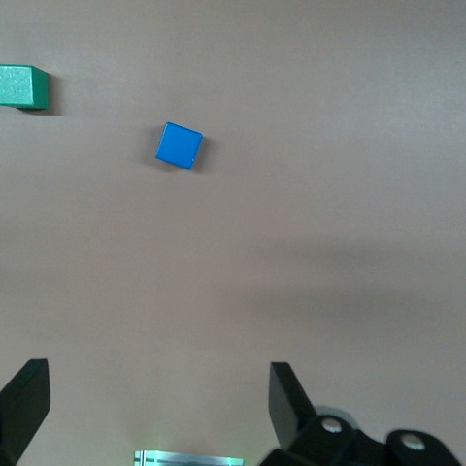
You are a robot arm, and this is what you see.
<question>How far ahead of the fingertips is the green cube seen at x=20, y=83, measured along the gripper's pointing direction (inches)? Roughly is fine.</question>
<answer>13</answer>
<question>Tell me how to nudge the arm so it's aiming right at the green cube seen at x=20, y=83. Report lengths in inches. Roughly is fine.</question>
<answer>8 to the left, 8 up</answer>
<question>Compute the left/right, up/down and forward/back components of the move to the blue block seen at x=180, y=143, in the hand frame. Report lengths in inches. Roughly is fine.</question>
<answer>0 to the right, 6 up, 14 forward</answer>
